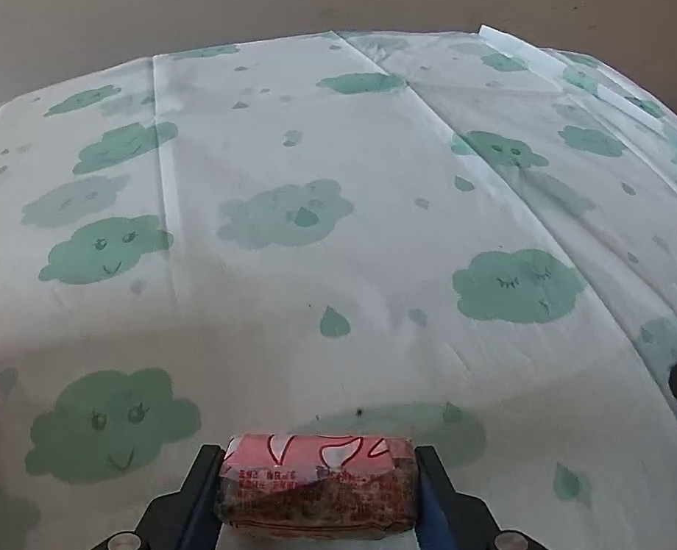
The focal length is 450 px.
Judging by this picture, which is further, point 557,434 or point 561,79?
point 561,79

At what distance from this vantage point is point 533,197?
0.789 ft

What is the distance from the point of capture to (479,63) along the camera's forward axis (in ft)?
1.30

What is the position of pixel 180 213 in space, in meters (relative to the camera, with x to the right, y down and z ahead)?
(-0.077, -0.032, 0.212)

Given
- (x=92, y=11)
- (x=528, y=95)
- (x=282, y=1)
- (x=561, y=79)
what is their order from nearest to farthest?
1. (x=528, y=95)
2. (x=561, y=79)
3. (x=92, y=11)
4. (x=282, y=1)

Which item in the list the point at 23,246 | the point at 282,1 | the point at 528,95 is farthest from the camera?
the point at 282,1

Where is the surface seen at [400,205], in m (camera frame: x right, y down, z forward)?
(0.031, -0.035, 0.224)

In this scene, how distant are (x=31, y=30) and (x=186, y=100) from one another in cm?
84.7

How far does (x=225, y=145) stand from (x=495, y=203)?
15.6 cm

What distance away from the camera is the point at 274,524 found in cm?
9.3

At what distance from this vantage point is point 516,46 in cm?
42.6

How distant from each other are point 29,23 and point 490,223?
3.505 ft

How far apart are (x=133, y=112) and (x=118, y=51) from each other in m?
0.79

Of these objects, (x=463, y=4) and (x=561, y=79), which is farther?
(x=463, y=4)

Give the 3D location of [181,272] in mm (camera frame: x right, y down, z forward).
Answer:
(-67, -2, 186)

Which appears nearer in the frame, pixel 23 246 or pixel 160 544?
pixel 160 544

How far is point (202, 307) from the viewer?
0.569ft

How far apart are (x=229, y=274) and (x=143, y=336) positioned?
0.04 metres

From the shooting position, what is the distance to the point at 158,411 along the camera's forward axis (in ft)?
0.47

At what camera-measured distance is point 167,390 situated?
0.15m

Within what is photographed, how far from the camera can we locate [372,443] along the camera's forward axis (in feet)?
0.34

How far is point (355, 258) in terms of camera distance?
19.6 cm

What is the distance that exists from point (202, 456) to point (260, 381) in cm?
5.3
